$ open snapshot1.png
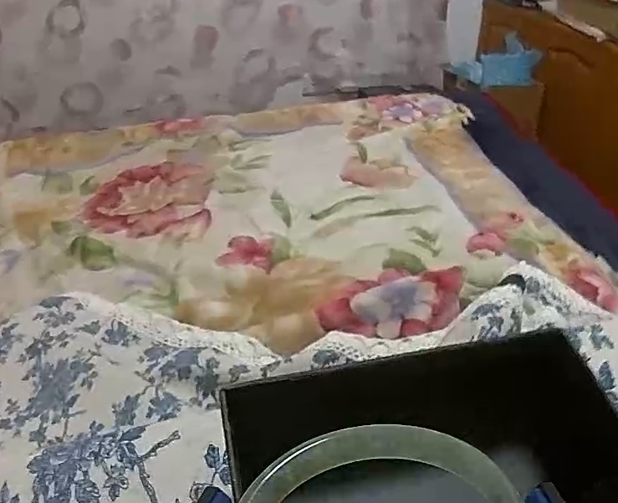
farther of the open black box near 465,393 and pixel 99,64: Pixel 99,64.
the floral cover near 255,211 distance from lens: 35.6 inches.
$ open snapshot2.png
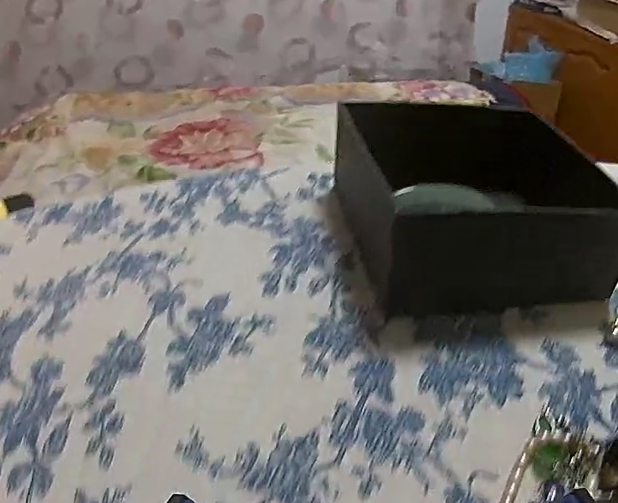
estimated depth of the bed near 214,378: 7.9 inches.
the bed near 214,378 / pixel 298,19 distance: 79.3 inches.
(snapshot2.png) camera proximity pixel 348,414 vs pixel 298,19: Pixel 348,414.
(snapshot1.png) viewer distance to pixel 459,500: 7.0 inches.
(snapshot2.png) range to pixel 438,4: 77.9 inches.
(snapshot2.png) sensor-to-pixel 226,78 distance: 79.8 inches.
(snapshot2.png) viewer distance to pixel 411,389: 7.6 inches.
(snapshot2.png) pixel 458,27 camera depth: 80.7 inches.
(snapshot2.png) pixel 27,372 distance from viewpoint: 8.0 inches.
